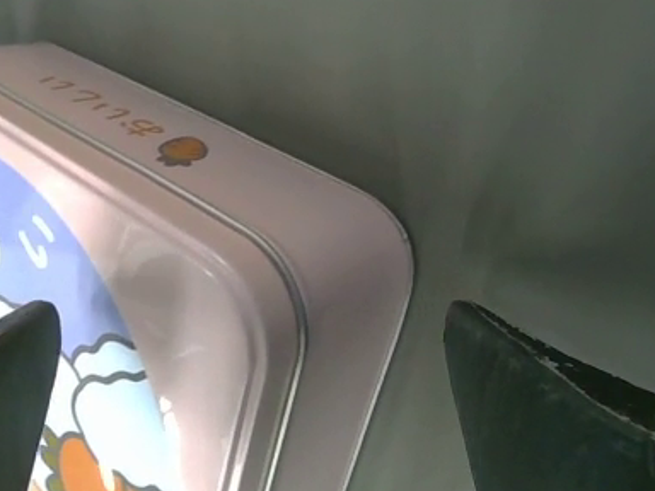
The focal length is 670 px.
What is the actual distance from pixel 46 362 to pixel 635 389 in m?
0.109

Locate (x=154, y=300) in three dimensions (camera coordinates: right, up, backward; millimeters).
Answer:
(-35, -11, -135)

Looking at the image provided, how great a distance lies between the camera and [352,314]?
0.147 m

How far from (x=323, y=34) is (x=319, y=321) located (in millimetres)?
76

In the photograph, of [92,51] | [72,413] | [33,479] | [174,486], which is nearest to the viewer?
[174,486]

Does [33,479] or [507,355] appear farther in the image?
[33,479]

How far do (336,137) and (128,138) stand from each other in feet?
0.174

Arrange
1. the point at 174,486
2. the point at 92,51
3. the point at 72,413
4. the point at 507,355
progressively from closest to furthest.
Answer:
the point at 507,355
the point at 174,486
the point at 72,413
the point at 92,51

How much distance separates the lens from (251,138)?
18.5 centimetres

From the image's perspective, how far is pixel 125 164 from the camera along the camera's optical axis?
0.149 meters

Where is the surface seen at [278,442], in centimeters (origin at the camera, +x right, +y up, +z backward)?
(-1.1, -4.2, -14.3)

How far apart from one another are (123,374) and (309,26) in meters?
0.097

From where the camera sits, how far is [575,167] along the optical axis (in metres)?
0.142

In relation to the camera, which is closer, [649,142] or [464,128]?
[649,142]

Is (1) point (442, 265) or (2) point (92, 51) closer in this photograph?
(1) point (442, 265)

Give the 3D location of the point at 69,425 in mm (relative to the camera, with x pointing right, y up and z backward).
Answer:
(-67, -47, -170)

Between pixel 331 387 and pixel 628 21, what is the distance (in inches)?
3.80

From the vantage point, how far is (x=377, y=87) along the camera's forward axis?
0.537 ft

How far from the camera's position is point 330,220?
149mm

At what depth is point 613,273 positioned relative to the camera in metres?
0.143

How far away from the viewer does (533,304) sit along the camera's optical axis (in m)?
0.154

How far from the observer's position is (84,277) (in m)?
0.149
